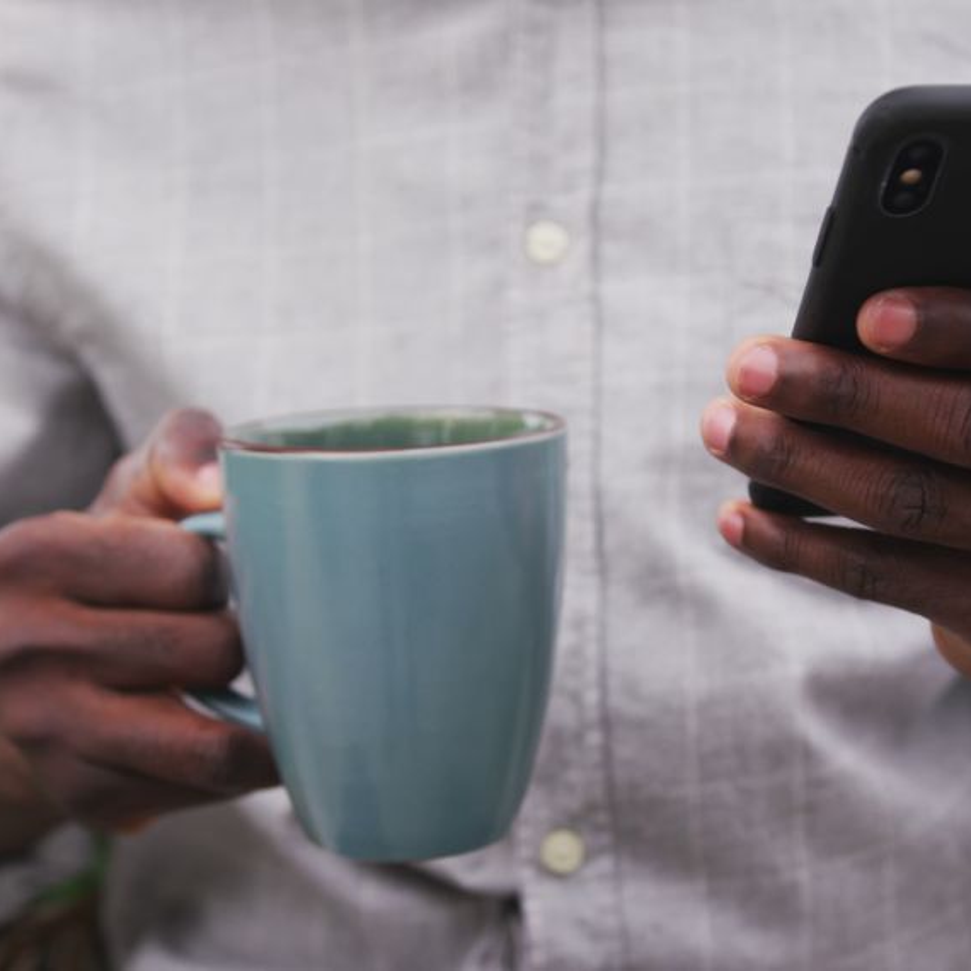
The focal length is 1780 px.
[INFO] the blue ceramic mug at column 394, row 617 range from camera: 414 mm
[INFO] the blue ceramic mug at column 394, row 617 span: 107 mm
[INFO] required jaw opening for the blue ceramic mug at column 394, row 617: 75 mm
